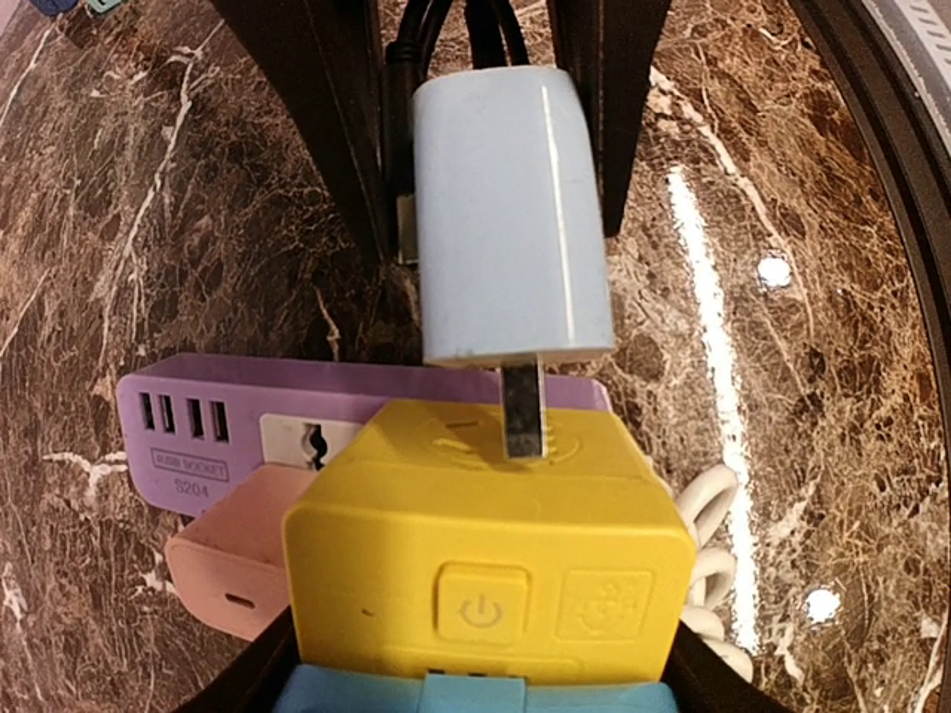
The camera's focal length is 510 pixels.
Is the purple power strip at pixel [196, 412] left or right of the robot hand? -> Confirmed: left.
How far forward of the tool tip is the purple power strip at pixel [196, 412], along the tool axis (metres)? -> Estimated 0.060m.
